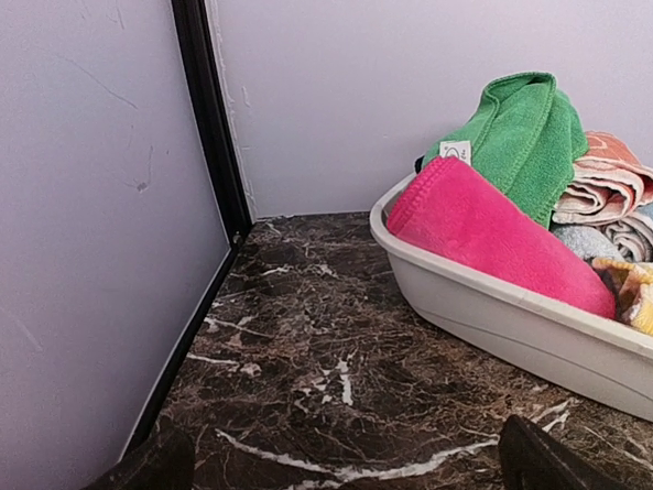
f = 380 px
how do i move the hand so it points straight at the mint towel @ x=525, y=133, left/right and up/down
right 13.6 centimeters, then up 6.3 centimeters

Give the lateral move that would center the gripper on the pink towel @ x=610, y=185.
right 18.8 centimeters

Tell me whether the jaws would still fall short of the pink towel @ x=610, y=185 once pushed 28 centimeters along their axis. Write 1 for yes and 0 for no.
0

